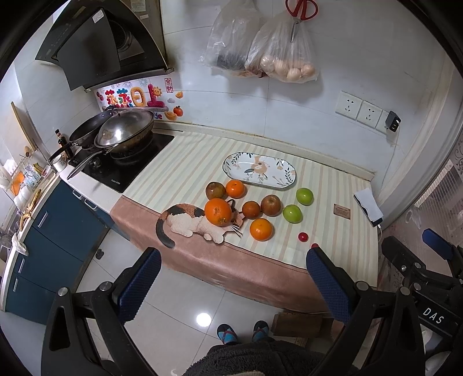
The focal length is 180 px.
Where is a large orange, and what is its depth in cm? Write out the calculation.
Pixel: (217, 210)
Opposite edges: (204, 211), (231, 211)
Apparent size = 231 - 204 = 27 px
Physical size ~ 7.7 cm
Depth = focal length * physical size / apparent size = 180 * 7.7 / 27 = 51.3 cm
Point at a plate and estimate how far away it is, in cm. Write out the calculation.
Pixel: (249, 167)
Opposite edges: (223, 162), (295, 177)
Apparent size = sqrt((295 - 223)**2 + (177 - 162)**2) = 74 px
Physical size ~ 28.1 cm
Depth = focal length * physical size / apparent size = 180 * 28.1 / 74 = 68.4 cm
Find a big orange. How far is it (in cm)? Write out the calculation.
Pixel: (235, 188)
Opposite edges: (225, 189), (245, 189)
Apparent size = 245 - 225 = 20 px
Physical size ~ 6.4 cm
Depth = focal length * physical size / apparent size = 180 * 6.4 / 20 = 57.6 cm
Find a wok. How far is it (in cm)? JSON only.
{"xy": [123, 132], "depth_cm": 61.9}
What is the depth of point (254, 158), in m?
0.707
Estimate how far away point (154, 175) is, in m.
0.684
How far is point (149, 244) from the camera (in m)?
0.562
